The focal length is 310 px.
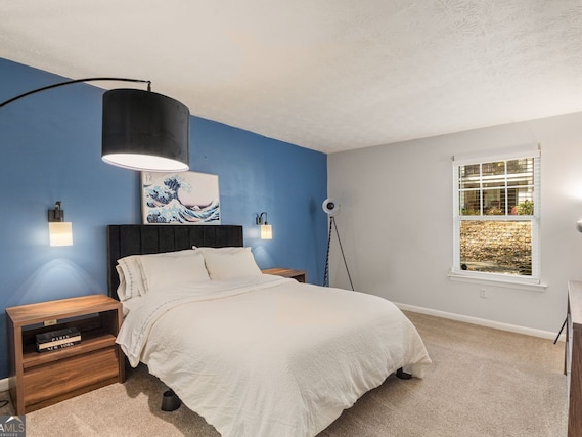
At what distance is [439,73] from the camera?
2.52 metres

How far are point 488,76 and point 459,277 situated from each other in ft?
8.48

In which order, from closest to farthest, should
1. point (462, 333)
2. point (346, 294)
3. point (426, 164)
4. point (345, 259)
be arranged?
point (346, 294)
point (462, 333)
point (426, 164)
point (345, 259)

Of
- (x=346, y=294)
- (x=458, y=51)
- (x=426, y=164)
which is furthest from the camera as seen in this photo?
(x=426, y=164)

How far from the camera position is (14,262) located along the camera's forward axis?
2.41 meters

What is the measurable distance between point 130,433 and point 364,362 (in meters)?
1.51

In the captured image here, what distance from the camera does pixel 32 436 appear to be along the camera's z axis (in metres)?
1.88

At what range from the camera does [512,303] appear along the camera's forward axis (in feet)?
12.4

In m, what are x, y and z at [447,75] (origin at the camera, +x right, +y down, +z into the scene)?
(1.26, -1.16, 2.55)

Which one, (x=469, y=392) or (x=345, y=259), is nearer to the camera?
(x=469, y=392)

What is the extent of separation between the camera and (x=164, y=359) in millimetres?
2061

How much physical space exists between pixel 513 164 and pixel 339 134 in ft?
7.08

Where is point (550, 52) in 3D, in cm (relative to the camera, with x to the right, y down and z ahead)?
(181, -115, 220)

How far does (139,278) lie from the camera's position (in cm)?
281

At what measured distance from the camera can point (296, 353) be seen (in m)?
1.66

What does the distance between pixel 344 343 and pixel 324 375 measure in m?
0.25

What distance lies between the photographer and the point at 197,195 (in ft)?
11.8

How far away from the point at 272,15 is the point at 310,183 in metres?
3.45

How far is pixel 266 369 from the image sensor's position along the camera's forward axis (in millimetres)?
1564

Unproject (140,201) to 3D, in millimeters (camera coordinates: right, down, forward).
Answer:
(-1515, -175, 3155)

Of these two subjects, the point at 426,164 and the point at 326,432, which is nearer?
the point at 326,432

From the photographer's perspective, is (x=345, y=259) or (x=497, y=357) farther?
(x=345, y=259)

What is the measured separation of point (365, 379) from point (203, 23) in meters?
2.44
